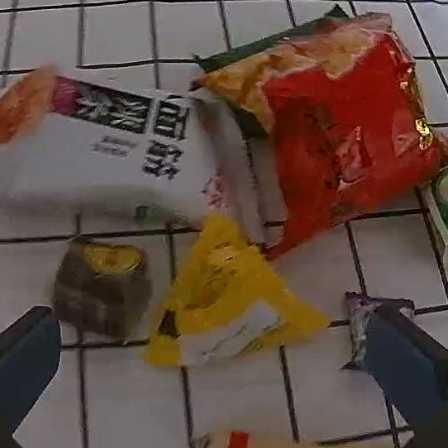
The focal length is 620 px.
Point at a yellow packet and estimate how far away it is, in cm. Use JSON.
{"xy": [230, 305], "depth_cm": 19.4}
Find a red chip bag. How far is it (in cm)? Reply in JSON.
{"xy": [337, 131], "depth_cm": 21.6}
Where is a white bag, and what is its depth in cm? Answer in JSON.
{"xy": [89, 156], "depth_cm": 23.1}
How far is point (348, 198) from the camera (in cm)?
22.3
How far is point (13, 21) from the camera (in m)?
0.31
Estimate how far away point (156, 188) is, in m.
0.23
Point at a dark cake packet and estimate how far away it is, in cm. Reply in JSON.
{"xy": [102, 284], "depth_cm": 20.5}
